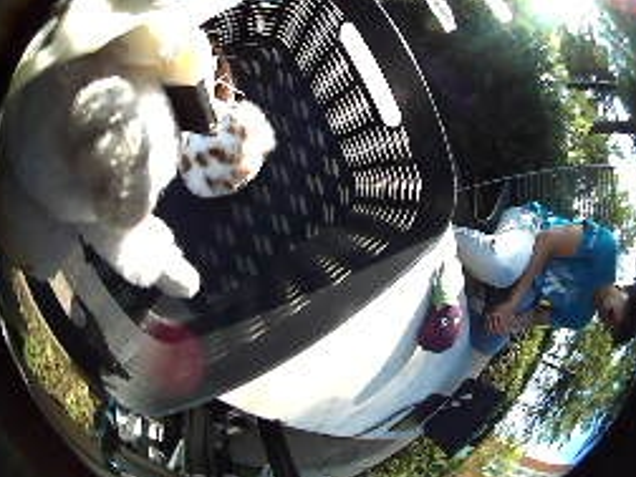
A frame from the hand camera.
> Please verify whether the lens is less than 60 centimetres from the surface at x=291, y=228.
yes
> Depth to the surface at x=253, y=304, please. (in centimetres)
approx. 17.2 centimetres
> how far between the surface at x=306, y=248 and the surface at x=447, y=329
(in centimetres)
approx. 36.0 centimetres
